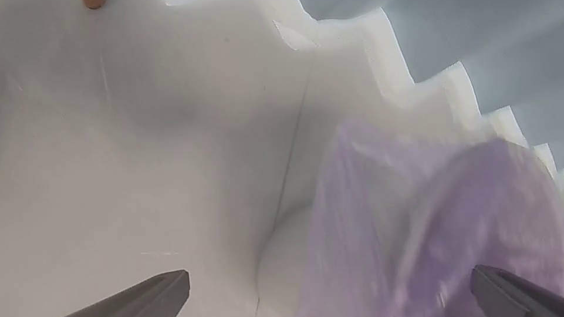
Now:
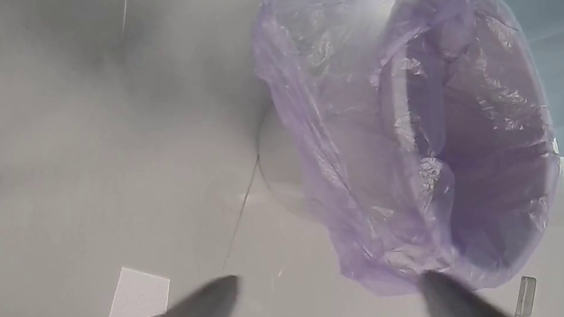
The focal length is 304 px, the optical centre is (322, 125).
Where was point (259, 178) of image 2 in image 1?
[265, 316]
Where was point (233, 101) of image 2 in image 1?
[228, 243]
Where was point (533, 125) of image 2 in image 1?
[554, 258]
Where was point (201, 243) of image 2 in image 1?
out of view
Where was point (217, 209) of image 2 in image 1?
out of view
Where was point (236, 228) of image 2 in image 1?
out of view
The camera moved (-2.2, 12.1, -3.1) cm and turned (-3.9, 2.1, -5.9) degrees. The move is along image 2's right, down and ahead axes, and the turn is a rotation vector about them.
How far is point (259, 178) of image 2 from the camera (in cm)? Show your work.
Same point in image 1: (265, 316)
Lens distortion: too large to triangulate
Depth by eye: about 33.7 cm
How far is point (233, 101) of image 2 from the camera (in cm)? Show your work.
Same point in image 1: (228, 243)
Lens distortion: too large to triangulate
Depth by eye: about 33.9 cm
